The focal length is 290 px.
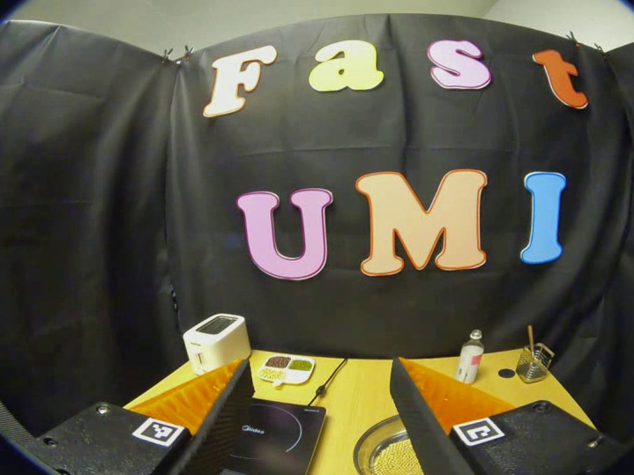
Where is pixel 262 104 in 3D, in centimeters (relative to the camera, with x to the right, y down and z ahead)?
(-17.5, -48.0, 79.4)

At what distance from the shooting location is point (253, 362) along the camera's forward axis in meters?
0.79

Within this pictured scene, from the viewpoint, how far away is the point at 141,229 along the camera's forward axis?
86.2 centimetres

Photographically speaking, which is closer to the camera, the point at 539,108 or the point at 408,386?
the point at 408,386

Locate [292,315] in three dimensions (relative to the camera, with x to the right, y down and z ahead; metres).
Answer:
(-0.076, 0.273, 0.833)

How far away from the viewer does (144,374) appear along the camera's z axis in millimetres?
801

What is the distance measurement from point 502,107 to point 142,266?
50.77 inches

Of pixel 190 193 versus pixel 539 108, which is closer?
pixel 539 108

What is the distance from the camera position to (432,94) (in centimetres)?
63.5

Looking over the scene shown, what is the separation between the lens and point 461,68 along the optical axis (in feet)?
1.97

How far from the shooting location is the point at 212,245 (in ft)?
2.94

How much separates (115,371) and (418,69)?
1458 millimetres

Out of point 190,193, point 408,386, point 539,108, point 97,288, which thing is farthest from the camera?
point 190,193

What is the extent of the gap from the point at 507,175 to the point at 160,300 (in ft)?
4.06

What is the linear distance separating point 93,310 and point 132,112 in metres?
0.77

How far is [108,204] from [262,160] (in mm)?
532

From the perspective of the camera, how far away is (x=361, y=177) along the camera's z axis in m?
0.71

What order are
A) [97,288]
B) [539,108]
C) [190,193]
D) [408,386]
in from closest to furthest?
[408,386] → [539,108] → [97,288] → [190,193]

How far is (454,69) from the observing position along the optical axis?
606mm

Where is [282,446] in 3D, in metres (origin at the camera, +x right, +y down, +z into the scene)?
(-0.068, 0.449, 0.391)

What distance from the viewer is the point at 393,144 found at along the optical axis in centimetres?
67.8

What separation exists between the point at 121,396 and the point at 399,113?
1.38m

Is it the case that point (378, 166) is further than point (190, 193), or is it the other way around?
point (190, 193)
